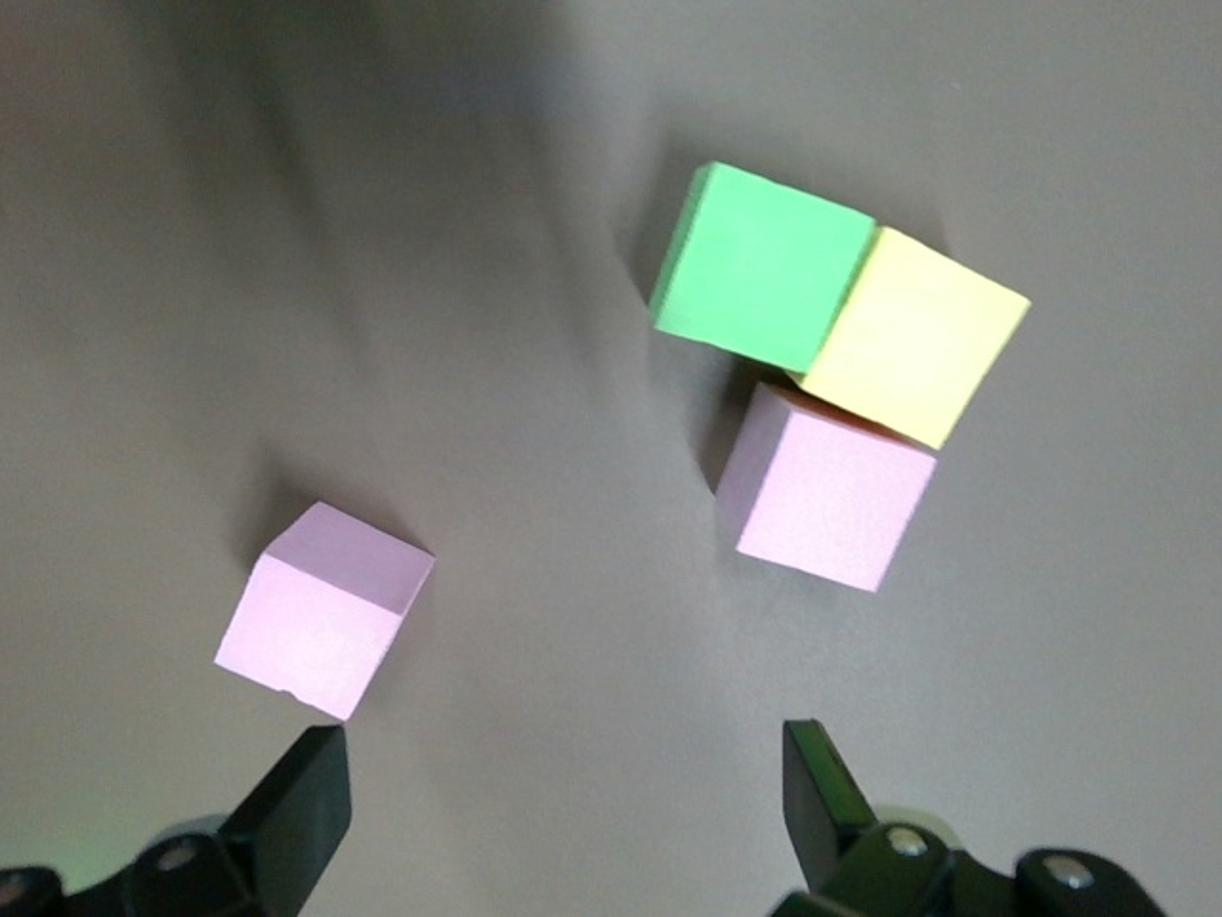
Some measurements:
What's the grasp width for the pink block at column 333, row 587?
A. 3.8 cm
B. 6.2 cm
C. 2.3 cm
B

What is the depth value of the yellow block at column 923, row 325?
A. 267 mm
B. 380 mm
A

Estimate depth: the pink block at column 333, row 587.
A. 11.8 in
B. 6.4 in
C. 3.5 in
A

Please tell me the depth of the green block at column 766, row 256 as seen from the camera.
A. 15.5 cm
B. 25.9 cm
B

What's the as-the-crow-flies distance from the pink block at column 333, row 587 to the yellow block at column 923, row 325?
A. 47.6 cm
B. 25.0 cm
B

